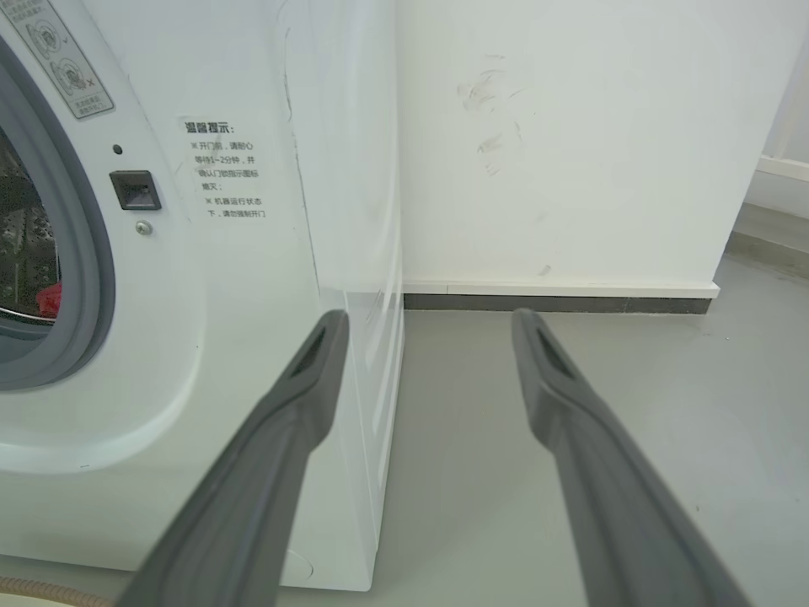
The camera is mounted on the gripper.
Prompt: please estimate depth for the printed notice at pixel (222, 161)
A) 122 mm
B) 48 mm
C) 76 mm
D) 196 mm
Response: D) 196 mm

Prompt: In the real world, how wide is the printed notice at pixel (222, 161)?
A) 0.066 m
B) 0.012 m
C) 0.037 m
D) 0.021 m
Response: C) 0.037 m

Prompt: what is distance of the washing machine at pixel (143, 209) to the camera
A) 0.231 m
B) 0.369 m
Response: A) 0.231 m

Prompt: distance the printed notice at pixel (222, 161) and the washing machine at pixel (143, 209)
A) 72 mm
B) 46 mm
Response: A) 72 mm

